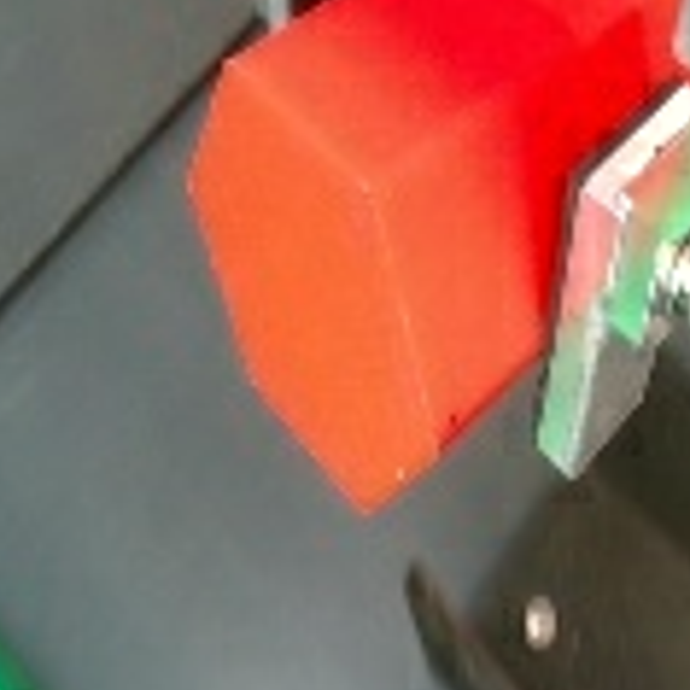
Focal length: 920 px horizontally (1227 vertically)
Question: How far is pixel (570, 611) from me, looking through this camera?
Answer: Roughly 29.5 cm from the viewpoint.

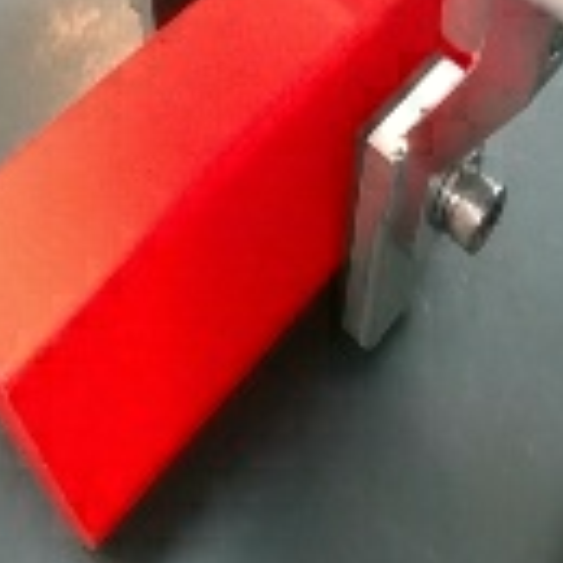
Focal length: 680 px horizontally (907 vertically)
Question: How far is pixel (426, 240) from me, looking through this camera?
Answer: Roughly 14.1 cm from the viewpoint.

